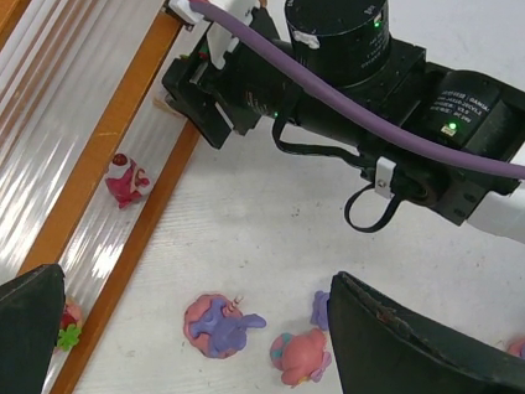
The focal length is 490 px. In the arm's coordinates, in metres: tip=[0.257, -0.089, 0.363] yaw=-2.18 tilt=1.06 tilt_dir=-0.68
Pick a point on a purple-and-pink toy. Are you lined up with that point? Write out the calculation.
Purple-and-pink toy: pixel (214, 328)
Going straight down, the gripper lands at: (167, 298)
Offset right in the image ≈ 0.044 m
Offset up in the image ≈ -0.029 m
Image right, in the arm's axes = (cos(yaw), sin(yaw)) = (cos(-2.18), sin(-2.18)) = (-0.572, -0.820)
Image up, in the arm's axes = (-sin(yaw), cos(yaw)) = (0.820, -0.572)
Move = offset right × image right + offset up × image up = 0.044 × (-0.572, -0.820) + (-0.029) × (0.820, -0.572) = (-0.049, -0.019) m
Goal = tip + move = (0.257, -0.089) + (-0.049, -0.019) = (0.208, -0.108) m
Length of the move = √((-0.049)² + (-0.019)²) = 0.053 m
Lined up (within 0.02 m)? 0.053 ≥ 0.02, so no
